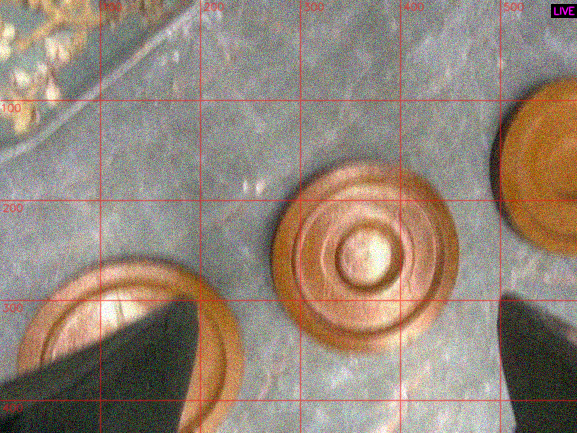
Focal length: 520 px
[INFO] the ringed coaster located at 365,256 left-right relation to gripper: Right
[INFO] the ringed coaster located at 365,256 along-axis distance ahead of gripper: 0.101 meters
